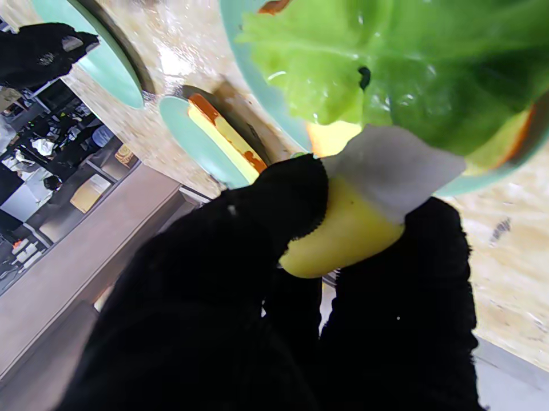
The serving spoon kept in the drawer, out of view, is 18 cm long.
Question: Not the pixel distance, the real one: how far is the point at [363, 212] from pixel [179, 95]?
Answer: That's roughly 33.6 centimetres.

Question: The point at [363, 212] is how far from the camera?
Answer: Depth: 8.5 centimetres.

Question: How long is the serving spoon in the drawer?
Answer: The serving spoon is 18 cm long.

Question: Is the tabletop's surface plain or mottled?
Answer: Mottled

Question: how far away is pixel [203, 333] from the camera in this shot
Answer: The camera is 5.3 centimetres from pixel [203, 333].

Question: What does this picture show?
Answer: A black gripper holds a yellow and white item beside a green leaf on a plate, with more light green plates on a mottled table.

Question: Give the depth of pixel [92, 258] relative to the camera.
Answer: It's about 70.9 centimetres away.

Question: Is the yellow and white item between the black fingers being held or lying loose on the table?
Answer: Being held

